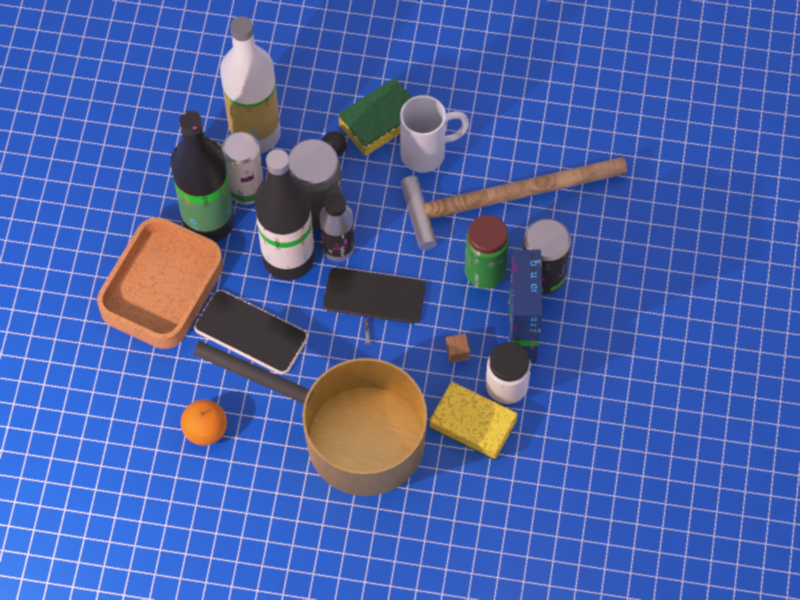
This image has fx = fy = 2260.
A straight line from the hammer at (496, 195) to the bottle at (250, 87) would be 1.3 feet long.
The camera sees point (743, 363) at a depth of 10.5 feet.
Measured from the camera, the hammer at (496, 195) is 10.8 feet away.
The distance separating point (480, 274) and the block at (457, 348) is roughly 0.4 feet.
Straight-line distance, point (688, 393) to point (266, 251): 2.1 feet.
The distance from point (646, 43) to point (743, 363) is 1.8 feet.
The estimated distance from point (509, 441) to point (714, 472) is 0.9 feet.
